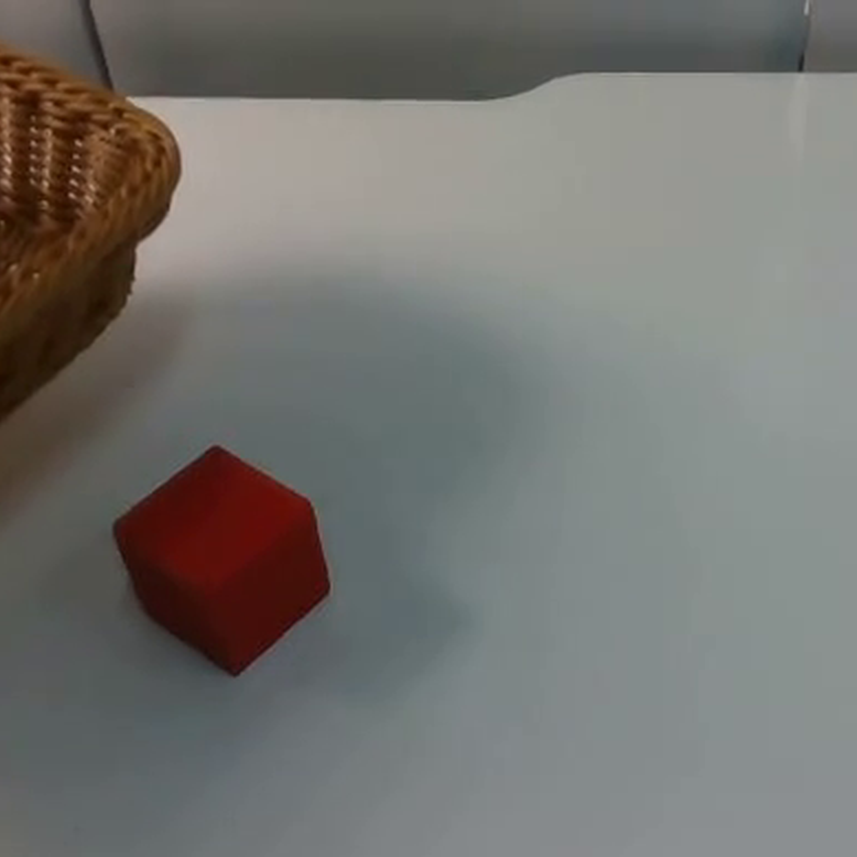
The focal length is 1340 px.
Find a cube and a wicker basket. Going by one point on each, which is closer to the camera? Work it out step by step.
Cube: at (221, 545), depth ≈ 45.7 cm
Wicker basket: at (12, 186), depth ≈ 57.5 cm
Depths: 45.7 < 57.5
Closer to the camera: cube
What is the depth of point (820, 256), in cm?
63.9
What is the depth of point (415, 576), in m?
0.510
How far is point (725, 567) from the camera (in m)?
0.510
